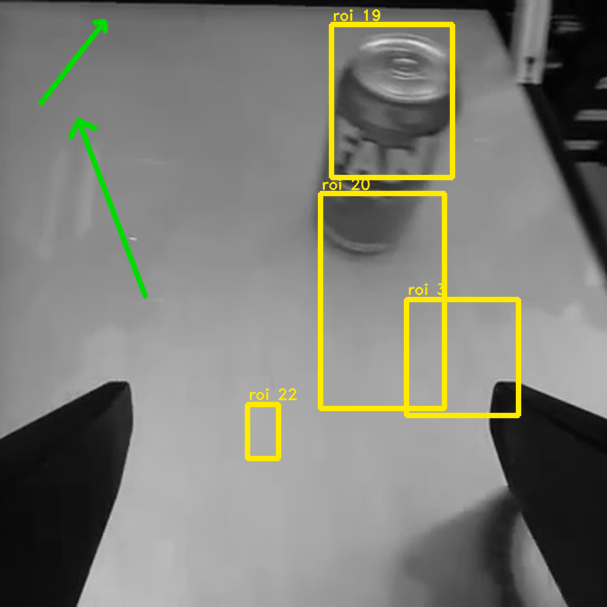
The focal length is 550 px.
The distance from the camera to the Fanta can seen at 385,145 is 275 mm.
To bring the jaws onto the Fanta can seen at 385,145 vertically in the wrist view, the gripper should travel 39 mm up.
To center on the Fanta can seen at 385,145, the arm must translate right.
